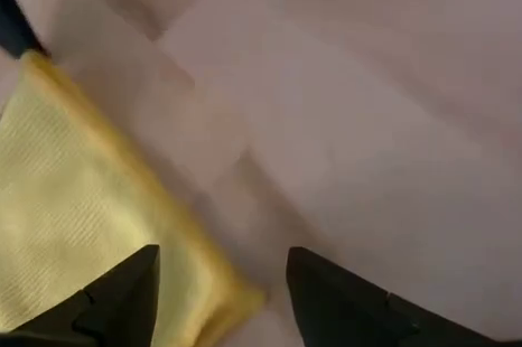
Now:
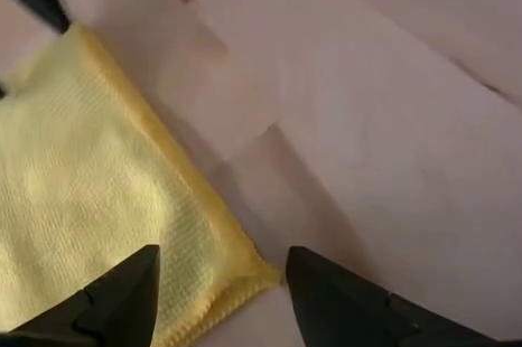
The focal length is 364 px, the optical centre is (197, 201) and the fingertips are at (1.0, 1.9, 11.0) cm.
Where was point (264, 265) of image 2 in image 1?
[246, 290]
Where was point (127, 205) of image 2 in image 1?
[109, 241]
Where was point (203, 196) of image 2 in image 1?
[183, 227]
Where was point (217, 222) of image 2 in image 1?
[199, 251]
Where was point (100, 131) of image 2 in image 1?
[78, 168]
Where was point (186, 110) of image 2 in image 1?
[162, 143]
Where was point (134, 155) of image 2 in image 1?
[114, 190]
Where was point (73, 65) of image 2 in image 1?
[45, 104]
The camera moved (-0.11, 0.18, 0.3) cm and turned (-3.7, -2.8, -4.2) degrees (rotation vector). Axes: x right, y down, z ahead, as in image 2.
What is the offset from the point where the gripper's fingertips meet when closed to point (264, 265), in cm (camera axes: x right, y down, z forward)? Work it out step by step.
Match in image 1: (246, 290)
Lens distortion: small
Without the rotation = (246, 290) rotated by (3.7, 2.8, 4.2) degrees = (258, 270)
Shift in x = 258 - 264 = -6 px, too small to triangulate
Depth by eye ~ 11.0 cm
Right of the camera = (x - centre x) * depth / focal length = (264 - 197) * 11.0 / 364 = 2.0 cm
Down from the camera = (y - centre y) * depth / focal length = (265 - 201) * 11.0 / 364 = 1.9 cm
From the fingertips = (right, down, depth) - fingertips = (2.0, 1.9, 11.0) - (1.0, 1.9, 11.0) = (1.0, 0.0, 0.0) cm
Is that point where the fingertips would close? yes
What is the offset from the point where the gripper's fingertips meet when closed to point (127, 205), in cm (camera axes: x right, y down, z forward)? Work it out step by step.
Match in image 1: (109, 241)
Lens distortion: small
Without the rotation = (109, 241) rotated by (3.7, 2.8, 4.2) degrees = (126, 211)
Shift in y = 211 - 205 = 6 px, too small to triangulate
Depth by eye ~ 13.3 cm
Right of the camera = (x - centre x) * depth / focal length = (127 - 197) * 13.3 / 364 = -2.6 cm
Down from the camera = (y - centre y) * depth / focal length = (205 - 201) * 13.3 / 364 = 0.1 cm
From the fingertips = (right, down, depth) - fingertips = (-2.6, 0.1, 13.3) - (1.0, 1.9, 11.0) = (-3.6, -1.8, 2.3) cm
Is that point where the fingertips would close? no
